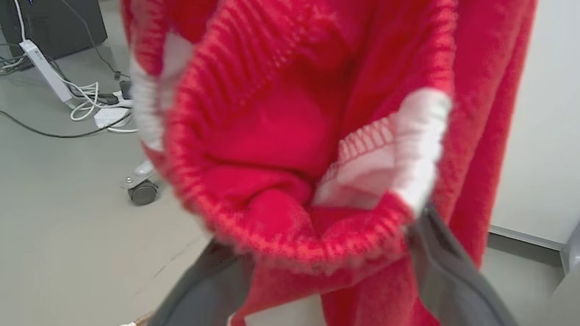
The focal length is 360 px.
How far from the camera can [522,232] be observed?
66.8cm

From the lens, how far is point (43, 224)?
0.85m

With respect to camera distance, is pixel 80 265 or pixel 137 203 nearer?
pixel 80 265

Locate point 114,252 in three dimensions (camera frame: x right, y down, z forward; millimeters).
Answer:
(-360, 187, 773)

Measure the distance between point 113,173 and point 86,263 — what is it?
322 mm

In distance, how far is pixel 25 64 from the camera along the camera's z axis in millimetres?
1687

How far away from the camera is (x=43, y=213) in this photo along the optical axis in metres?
0.89

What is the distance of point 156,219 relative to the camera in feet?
2.81

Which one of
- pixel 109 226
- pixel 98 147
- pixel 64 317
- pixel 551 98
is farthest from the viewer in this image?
pixel 98 147

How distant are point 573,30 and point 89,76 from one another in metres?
1.69

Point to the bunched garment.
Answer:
[312,110]

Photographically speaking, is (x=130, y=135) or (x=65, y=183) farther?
(x=130, y=135)

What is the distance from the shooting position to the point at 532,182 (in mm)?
611

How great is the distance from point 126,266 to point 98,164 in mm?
425

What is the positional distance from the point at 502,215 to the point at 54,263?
0.90 meters

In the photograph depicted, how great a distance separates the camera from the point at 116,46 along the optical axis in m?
1.95

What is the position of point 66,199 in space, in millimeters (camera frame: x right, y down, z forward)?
(-538, 90, 928)

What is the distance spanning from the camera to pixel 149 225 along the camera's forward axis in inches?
33.02
